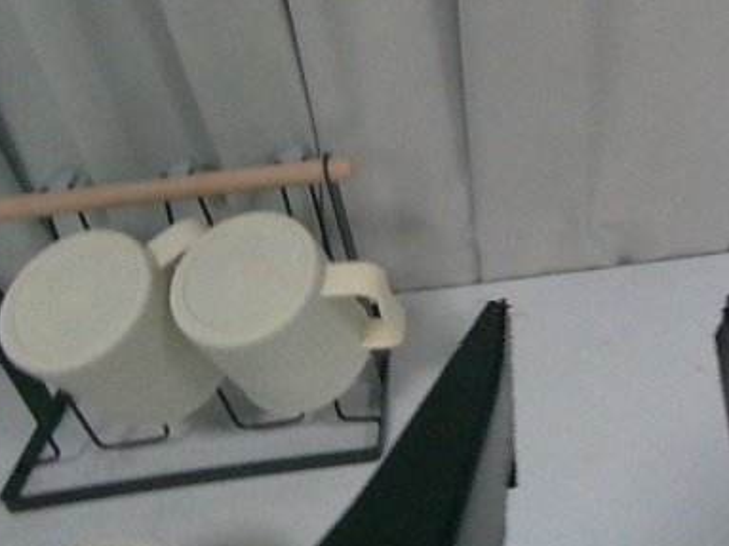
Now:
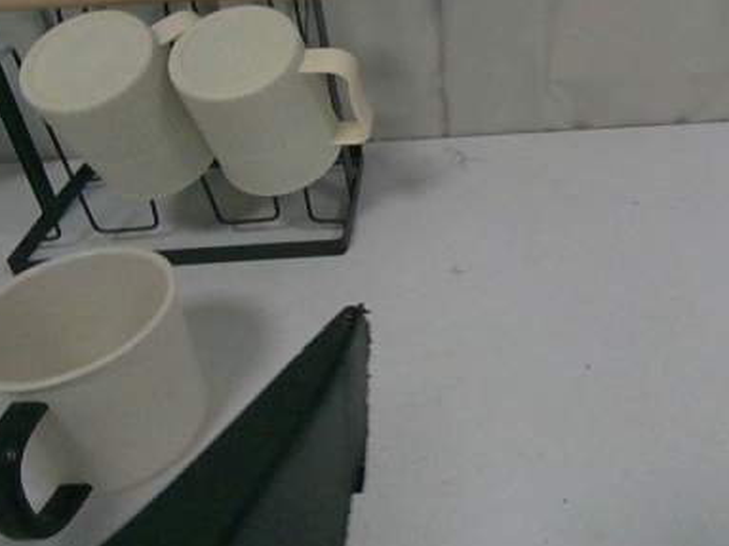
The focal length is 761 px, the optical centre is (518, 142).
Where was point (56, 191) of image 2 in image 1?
[50, 393]
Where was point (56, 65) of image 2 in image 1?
[40, 309]
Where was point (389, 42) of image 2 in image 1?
[415, 199]
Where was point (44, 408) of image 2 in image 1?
out of view
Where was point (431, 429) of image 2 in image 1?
out of view
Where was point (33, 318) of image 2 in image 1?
out of view
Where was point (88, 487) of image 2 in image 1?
out of view
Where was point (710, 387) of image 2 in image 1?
out of view
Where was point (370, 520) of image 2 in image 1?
out of view
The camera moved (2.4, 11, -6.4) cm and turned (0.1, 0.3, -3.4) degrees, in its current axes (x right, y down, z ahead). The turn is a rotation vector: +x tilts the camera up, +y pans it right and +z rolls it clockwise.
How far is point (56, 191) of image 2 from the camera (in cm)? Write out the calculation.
Same point in image 1: (50, 393)
Lens distortion: small
Corrected for the turn = (50, 393) rotated by (-0.1, -0.3, 3.4) degrees = (30, 367)
Parallax in y = 367 - 191 = 176 px
Pixels from centre = 367 - 142 = 225 px
Depth = (focal length · move down - pixels from centre · move ahead) / parallax = (761 · 11 - 225 · (-6.4)) / 176 = (8371 - (-1440)) / 176 = 9811 / 176 = 55.7 cm
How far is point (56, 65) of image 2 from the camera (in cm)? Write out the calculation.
Same point in image 1: (40, 309)
Lens distortion: small
Corrected for the turn = (40, 309) rotated by (-0.1, -0.3, 3.4) degrees = (25, 282)
Parallax in y = 282 - 65 = 217 px
Pixels from centre = 282 - 142 = 140 px
Depth = (focal length · move down - pixels from centre · move ahead) / parallax = (761 · 11 - 140 · (-6.4)) / 217 = (8371 - (-896)) / 217 = 9267 / 217 = 42.7 cm
